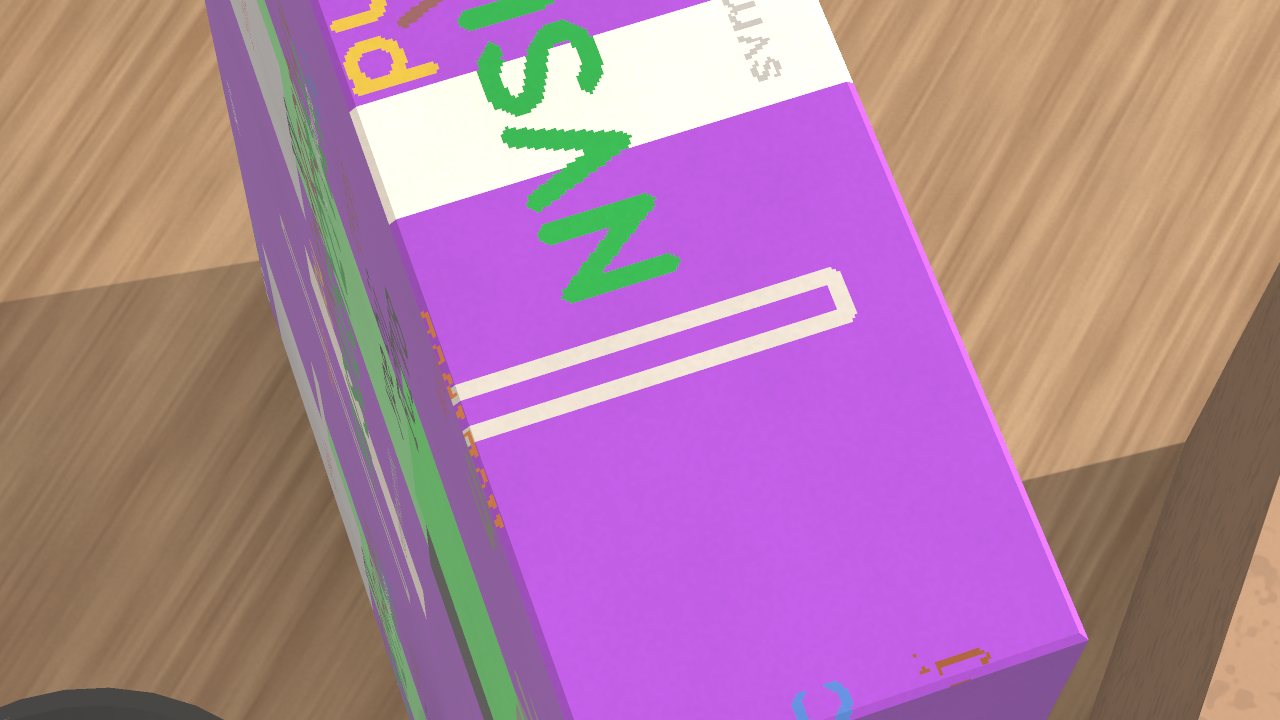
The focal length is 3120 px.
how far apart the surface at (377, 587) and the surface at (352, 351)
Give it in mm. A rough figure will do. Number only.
144
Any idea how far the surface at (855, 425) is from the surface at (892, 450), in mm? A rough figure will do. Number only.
5
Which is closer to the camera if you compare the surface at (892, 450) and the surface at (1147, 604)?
surface at (892, 450)
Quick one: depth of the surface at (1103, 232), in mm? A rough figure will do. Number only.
665
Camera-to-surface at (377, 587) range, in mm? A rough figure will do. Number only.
582
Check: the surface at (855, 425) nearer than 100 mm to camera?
No.
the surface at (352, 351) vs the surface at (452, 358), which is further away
surface at (352, 351)
